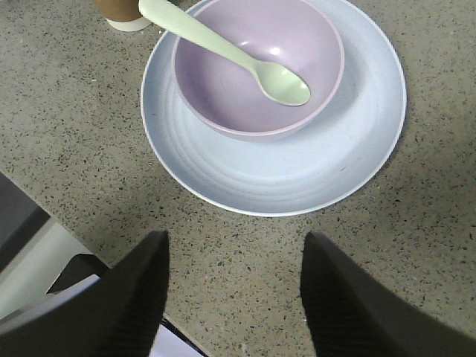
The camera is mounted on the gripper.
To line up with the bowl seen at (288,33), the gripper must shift right.
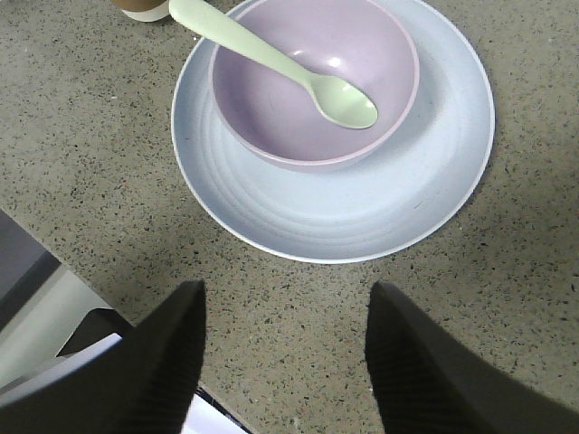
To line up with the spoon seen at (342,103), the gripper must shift right.
